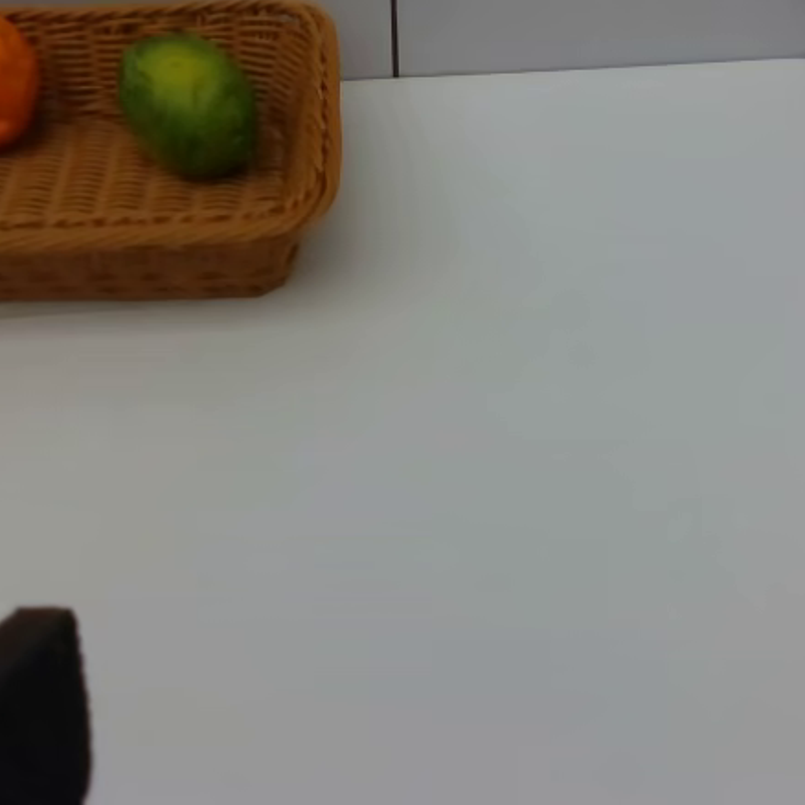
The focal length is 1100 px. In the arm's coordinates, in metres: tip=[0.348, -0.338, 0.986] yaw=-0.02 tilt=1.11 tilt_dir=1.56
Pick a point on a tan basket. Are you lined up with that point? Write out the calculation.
Tan basket: at (85, 254)
Spot straight below the gripper: below the image
Offset right in the image ≈ -0.157 m
Offset up in the image ≈ 0.298 m
Image right, in the arm's axes = (cos(yaw), sin(yaw)) = (cos(-0.02), sin(-0.02)) = (1.000, -0.020)
Image up, in the arm's axes = (-sin(yaw), cos(yaw)) = (0.020, 1.000)
Move = offset right · image right + offset up · image up = -0.157 · (1.000, -0.020) + 0.298 · (0.020, 1.000) = (-0.151, 0.301) m
Target = tip + move = (0.348, -0.338) + (-0.151, 0.301) = (0.197, -0.037) m
Length of the move = √((-0.151)² + 0.301²) = 0.337 m
Lined up (within 0.02 m)? 0.337 ≥ 0.02, so no
